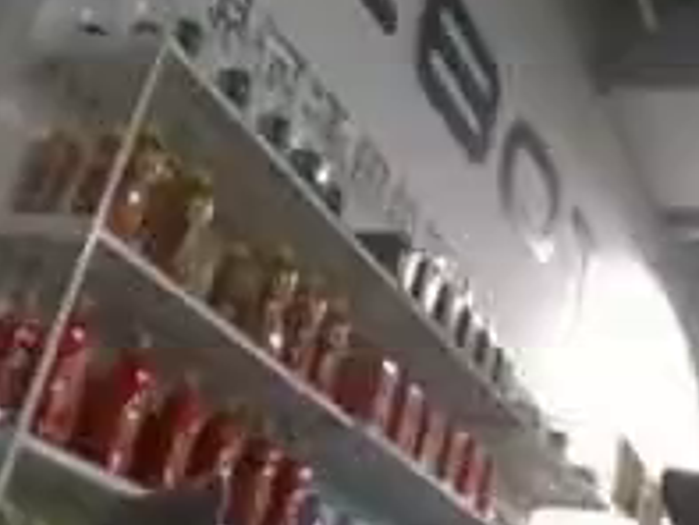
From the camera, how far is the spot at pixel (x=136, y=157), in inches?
77.0
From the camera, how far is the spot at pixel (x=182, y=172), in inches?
79.9
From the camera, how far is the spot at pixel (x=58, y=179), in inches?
77.3
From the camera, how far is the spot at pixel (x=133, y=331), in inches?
83.7
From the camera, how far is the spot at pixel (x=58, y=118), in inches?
80.2
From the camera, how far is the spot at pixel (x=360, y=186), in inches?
127.0
